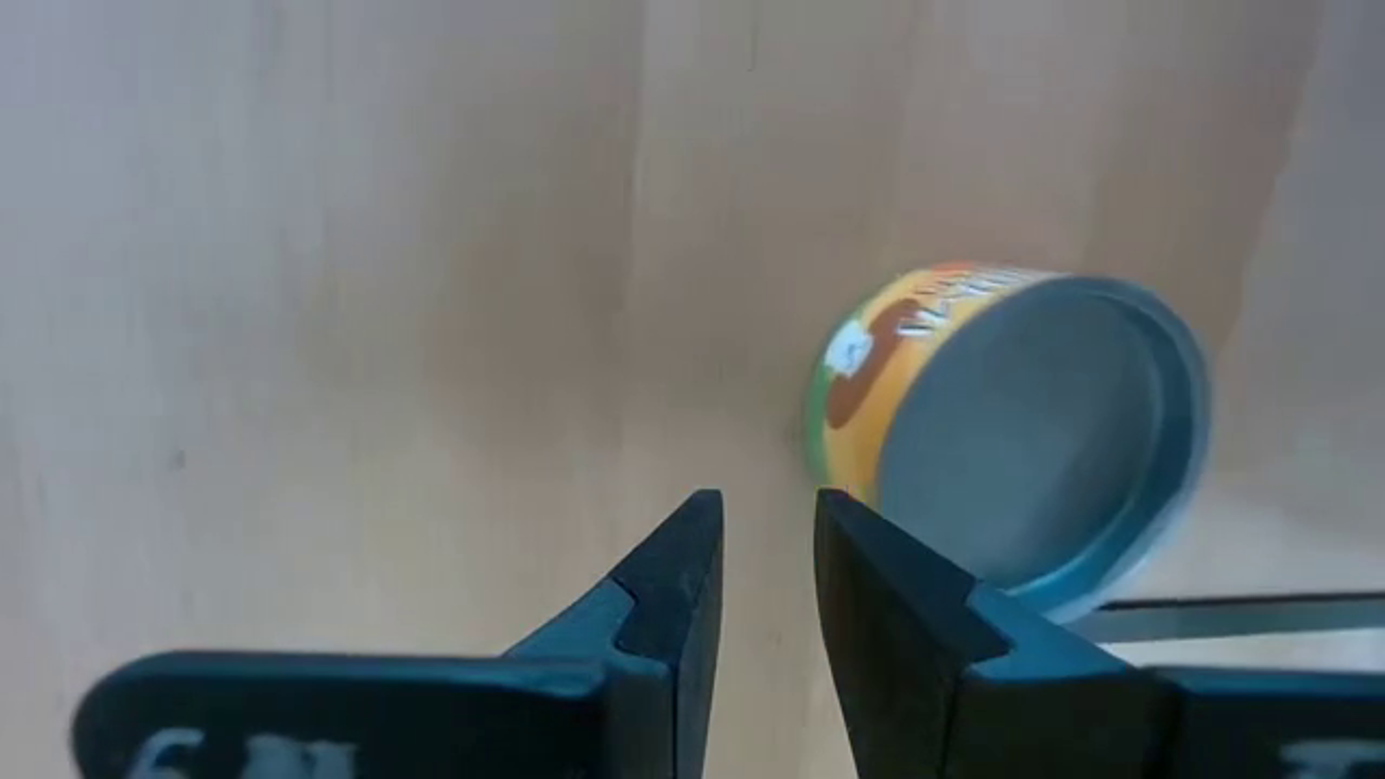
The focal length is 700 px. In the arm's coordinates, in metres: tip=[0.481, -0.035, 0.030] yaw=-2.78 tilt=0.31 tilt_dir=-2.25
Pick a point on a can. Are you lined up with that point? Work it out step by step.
Can: at (1007, 420)
Where the gripper would land: (707, 462)
Gap right in the image: about 0.052 m
Gap up in the image: about 0.010 m
Image right, in the arm's axes = (cos(yaw), sin(yaw)) = (cos(-2.78), sin(-2.78)) = (-0.935, -0.354)
Image up, in the arm's axes = (-sin(yaw), cos(yaw)) = (0.354, -0.935)
Move = gap right * image right + gap up * image up = 0.052 * (-0.935, -0.354) + 0.010 * (0.354, -0.935) = (-0.045, -0.028) m
Goal = tip + move = (0.481, -0.035) + (-0.045, -0.028) = (0.436, -0.063) m
Length of the move = sqrt((-0.045)^2 + (-0.028)^2) = 0.053 m
Lined up (within 0.02 m)? 0.053 >= 0.02, so no
